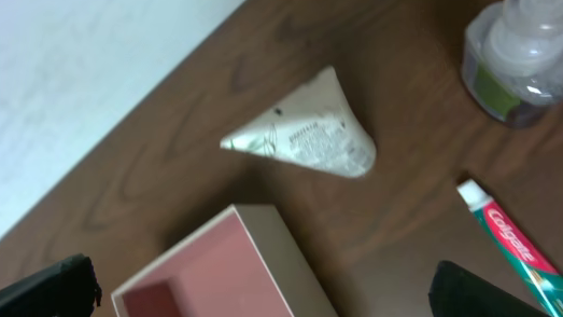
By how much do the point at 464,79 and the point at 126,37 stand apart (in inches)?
14.71

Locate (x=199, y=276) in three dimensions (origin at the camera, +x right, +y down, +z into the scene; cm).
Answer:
(-10.5, 15.1, 44.0)

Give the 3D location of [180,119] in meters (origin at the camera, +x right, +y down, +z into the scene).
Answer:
(-0.144, -0.056, 0.487)

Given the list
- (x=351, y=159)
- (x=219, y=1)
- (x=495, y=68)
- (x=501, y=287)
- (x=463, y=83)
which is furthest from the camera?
(x=219, y=1)

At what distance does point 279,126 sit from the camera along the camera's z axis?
0.211 m

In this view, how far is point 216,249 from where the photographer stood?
1.423 feet

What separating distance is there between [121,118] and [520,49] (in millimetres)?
503

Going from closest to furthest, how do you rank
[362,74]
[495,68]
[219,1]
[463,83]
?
1. [495,68]
2. [463,83]
3. [362,74]
4. [219,1]

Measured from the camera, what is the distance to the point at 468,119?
1.127 feet

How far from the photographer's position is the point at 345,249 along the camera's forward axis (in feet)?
1.227

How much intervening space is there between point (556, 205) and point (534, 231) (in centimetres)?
2.7

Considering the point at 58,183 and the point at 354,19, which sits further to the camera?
the point at 58,183

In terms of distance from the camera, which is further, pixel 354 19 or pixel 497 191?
pixel 354 19

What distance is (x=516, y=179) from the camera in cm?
32.2

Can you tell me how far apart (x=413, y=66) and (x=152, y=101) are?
360 mm

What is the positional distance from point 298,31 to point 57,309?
0.407m

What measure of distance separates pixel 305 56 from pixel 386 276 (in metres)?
0.260

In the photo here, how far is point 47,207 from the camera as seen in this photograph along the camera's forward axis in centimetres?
58.3

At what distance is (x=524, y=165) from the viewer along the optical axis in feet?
1.053

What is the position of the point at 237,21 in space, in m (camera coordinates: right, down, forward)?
(-0.060, -0.185, 0.468)

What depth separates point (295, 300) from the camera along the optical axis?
0.311 metres

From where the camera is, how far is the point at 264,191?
0.421 metres
